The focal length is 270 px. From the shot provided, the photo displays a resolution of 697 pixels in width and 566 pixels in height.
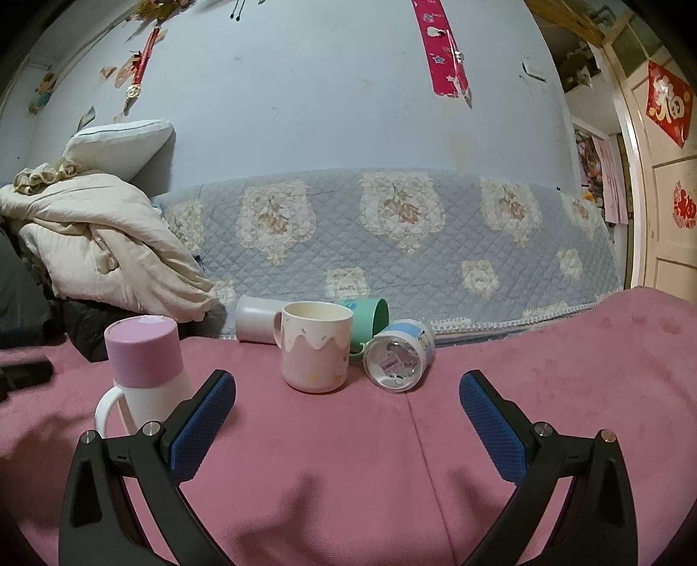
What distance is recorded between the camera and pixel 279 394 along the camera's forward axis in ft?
0.94

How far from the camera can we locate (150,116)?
24.26 inches

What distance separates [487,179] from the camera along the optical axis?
559mm

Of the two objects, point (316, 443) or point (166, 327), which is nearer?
point (166, 327)

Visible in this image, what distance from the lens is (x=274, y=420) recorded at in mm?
238

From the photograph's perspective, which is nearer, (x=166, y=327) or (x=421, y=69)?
(x=166, y=327)

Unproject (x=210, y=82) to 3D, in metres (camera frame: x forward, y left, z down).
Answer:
(0.597, 0.462, -0.707)

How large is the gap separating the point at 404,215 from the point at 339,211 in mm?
143

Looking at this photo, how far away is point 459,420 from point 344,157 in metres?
0.64

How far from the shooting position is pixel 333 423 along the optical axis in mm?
247

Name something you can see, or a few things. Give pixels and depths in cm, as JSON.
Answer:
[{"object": "cream mug", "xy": [316, 346], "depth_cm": 27.5}, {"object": "pink bed cover", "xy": [392, 479], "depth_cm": 17.9}]

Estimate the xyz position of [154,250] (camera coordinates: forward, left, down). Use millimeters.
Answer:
(386, 347, -79)

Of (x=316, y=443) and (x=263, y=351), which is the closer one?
(x=316, y=443)

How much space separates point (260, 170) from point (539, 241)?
0.75 metres

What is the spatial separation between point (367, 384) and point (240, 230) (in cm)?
45.9

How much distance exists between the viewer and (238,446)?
19.4 centimetres

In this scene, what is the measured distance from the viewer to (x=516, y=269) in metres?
0.53

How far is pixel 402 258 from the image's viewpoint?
553 mm
